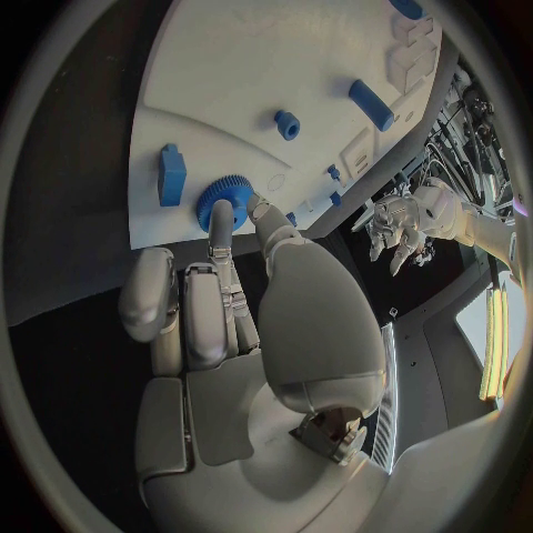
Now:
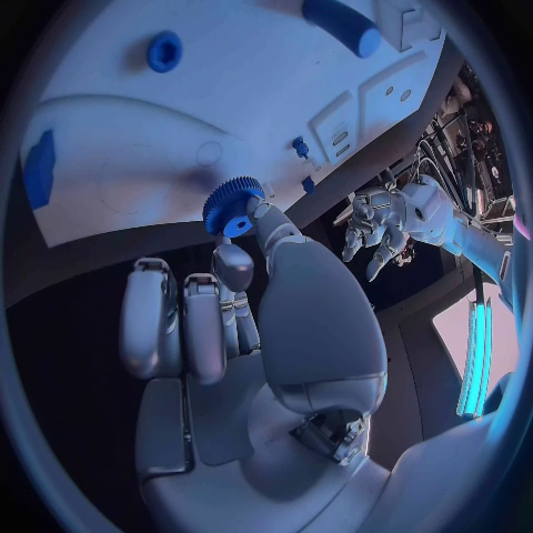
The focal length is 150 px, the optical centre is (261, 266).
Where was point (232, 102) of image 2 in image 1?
[302, 151]
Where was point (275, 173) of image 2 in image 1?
[313, 192]
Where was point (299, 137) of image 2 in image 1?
[332, 164]
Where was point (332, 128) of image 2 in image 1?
[356, 154]
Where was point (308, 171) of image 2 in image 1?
[335, 188]
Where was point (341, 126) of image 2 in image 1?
[362, 151]
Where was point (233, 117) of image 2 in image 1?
[300, 159]
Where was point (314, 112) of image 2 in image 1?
[344, 146]
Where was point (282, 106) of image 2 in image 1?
[325, 146]
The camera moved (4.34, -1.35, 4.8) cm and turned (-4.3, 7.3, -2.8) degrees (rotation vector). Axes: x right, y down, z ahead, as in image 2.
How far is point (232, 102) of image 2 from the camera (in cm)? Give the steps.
Match in image 1: (302, 151)
Lens distortion: too large to triangulate
Depth ≈ 6.8 cm
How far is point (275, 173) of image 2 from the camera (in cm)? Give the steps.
Match in image 1: (313, 192)
Lens distortion: too large to triangulate
Depth ≈ 18.2 cm
